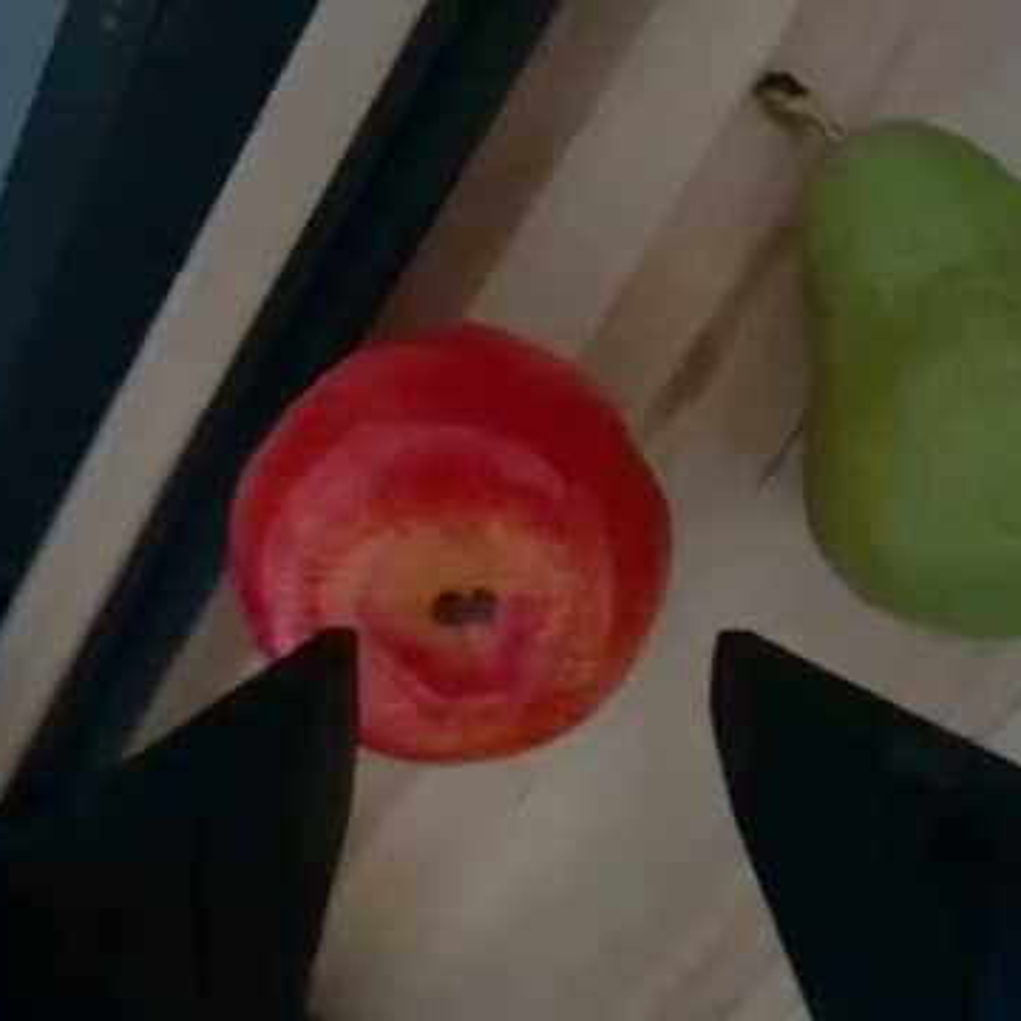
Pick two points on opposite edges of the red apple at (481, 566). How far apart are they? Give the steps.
Actual span ≈ 6.6 cm
Edges: (303, 398), (610, 688)
Apparent span = √((610 - 303)² + (688 - 398)²) = 422 px
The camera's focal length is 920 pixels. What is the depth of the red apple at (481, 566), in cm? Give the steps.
Distance = focal length × actual span / apparent span = 920 × 6.6 / 422 = 14.4 cm
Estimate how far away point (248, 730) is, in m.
0.076
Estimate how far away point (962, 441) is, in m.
0.136
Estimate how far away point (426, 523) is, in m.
0.132
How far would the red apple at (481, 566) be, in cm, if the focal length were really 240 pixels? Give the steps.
Distance = focal length × actual span / apparent span = 240 × 6.6 / 422 = 3.8 cm
